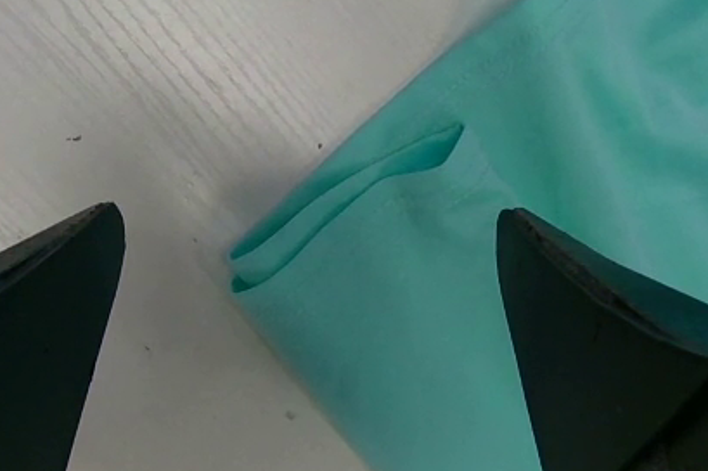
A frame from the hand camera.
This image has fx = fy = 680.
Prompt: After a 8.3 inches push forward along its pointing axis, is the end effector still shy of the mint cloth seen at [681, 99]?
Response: No

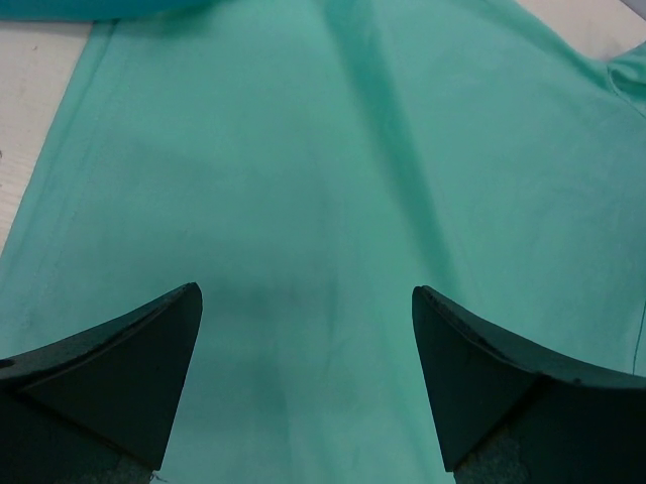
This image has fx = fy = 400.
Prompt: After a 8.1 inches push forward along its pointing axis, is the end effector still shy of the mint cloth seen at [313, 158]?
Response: No

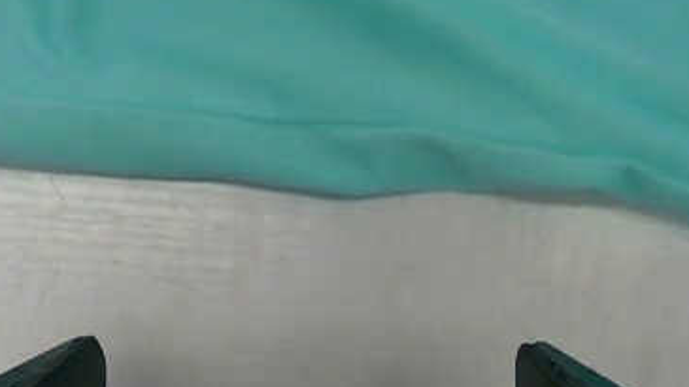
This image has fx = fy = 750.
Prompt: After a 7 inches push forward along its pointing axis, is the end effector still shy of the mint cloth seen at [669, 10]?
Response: No

